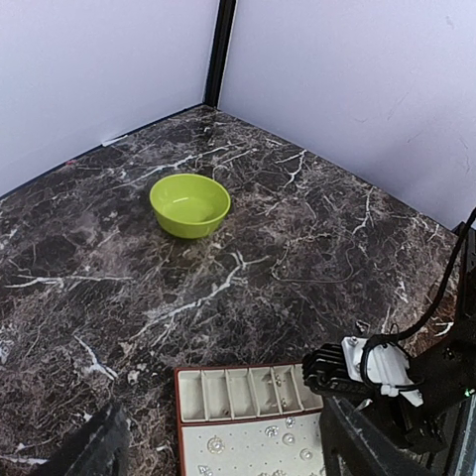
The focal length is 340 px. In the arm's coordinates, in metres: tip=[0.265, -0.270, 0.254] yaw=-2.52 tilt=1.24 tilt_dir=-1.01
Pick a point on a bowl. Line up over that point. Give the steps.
Bowl: at (189, 202)
Where the gripper would land: below the picture
Offset right in the picture: about -0.015 m
Offset up in the picture: about 0.386 m
Picture right, in the arm's axes = (cos(yaw), sin(yaw)) = (cos(-2.52), sin(-2.52)) = (-0.813, -0.582)
Picture up, in the arm's axes = (-sin(yaw), cos(yaw)) = (0.582, -0.813)
Move = offset right * picture right + offset up * picture up = -0.015 * (-0.813, -0.582) + 0.386 * (0.582, -0.813) = (0.237, -0.305) m
Goal = tip + move = (0.265, -0.270) + (0.237, -0.305) = (0.502, -0.575) m
Length of the move = sqrt(0.237^2 + (-0.305)^2) = 0.386 m
Lined up to begin with (within 0.02 m)? 0.386 >= 0.02, so no
